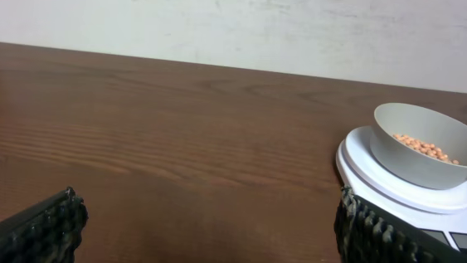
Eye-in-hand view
In this wrist-cam shot, is the scale at (436, 210) on the left or the right side of the fingers?
A. right
B. left
=> A.
Is the bowl at (405, 119) beyond where the jaws end up after a 6 inches advance along their pointing direction?
A. Yes
B. No
=> A.
is the bowl at (405, 119) more right than the gripper fingers
A. Yes
B. No
=> A.
